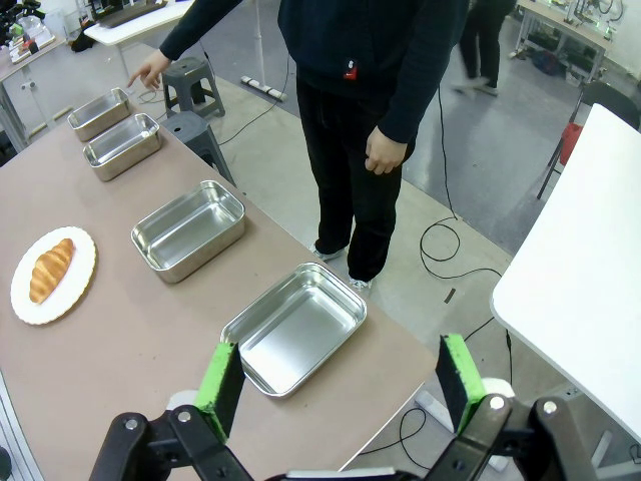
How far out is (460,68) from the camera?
2.855 meters

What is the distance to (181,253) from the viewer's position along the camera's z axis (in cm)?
60.6

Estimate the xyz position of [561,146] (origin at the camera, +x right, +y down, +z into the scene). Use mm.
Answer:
(1398, -587, 1729)

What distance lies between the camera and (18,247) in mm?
617

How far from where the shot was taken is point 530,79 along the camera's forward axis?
113.10 inches

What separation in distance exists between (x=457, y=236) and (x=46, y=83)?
14.141 feet

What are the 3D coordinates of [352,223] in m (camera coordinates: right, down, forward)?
(0.138, -0.106, 1.623)

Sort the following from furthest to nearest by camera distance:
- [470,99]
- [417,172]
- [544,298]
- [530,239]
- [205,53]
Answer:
[205,53] → [470,99] → [417,172] → [530,239] → [544,298]

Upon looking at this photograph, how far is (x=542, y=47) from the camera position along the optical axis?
3.199m

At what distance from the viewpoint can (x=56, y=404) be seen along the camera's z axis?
43.2 centimetres

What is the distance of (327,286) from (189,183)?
382 mm

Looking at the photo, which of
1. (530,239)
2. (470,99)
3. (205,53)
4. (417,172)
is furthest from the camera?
(205,53)

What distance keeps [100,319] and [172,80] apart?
6.388 feet

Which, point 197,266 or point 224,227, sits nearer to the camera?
point 197,266

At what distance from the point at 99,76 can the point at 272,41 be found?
1.773 m

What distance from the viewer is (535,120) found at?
243.3cm

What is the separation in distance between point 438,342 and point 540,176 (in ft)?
4.670

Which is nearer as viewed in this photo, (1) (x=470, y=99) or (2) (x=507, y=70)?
(1) (x=470, y=99)

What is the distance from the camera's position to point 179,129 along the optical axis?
157.3 cm

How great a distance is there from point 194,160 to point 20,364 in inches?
21.98

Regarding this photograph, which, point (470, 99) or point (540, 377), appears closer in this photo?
point (540, 377)

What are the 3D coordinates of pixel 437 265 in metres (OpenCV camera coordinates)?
(0.544, 0.082, 1.643)

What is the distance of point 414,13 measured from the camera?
22.71 inches
